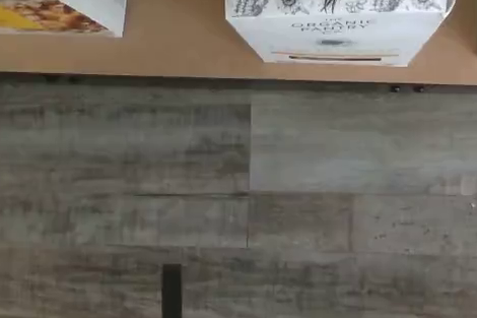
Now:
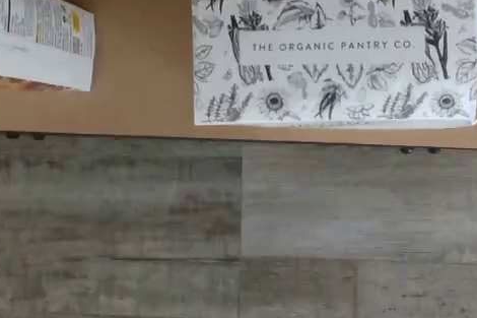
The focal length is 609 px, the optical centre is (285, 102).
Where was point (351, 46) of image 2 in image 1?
out of view
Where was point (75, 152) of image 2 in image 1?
[103, 101]
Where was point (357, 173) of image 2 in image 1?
[353, 117]
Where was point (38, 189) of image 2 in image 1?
[69, 134]
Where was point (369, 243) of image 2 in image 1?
[363, 178]
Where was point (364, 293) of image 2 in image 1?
[359, 222]
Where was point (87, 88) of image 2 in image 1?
[120, 34]
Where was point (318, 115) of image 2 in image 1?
[323, 9]
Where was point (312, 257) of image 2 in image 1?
[312, 191]
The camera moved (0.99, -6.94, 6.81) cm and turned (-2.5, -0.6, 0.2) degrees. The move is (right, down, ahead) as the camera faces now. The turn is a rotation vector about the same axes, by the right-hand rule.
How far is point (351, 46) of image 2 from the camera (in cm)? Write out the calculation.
In image 1: out of view, so can't triangulate
Depth by eye: about 25.0 cm
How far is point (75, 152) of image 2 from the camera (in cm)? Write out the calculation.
In image 1: (103, 101)
Lens distortion: small
With the camera's turn undone = (103, 101) rotated by (2.5, 0.6, -0.2) degrees = (110, 75)
Parallax in y = 75 - 152 = -77 px
Pixels from centre = 75 - 102 = -27 px
Depth = (focal length * move down - pixels from centre * move ahead) / parallax = (609 * (-6.94) - (-27) * 6.81) / (-77) = (-4226.46 - (-183.87)) / (-77) = -4042.59 / (-77) = 52.5 cm
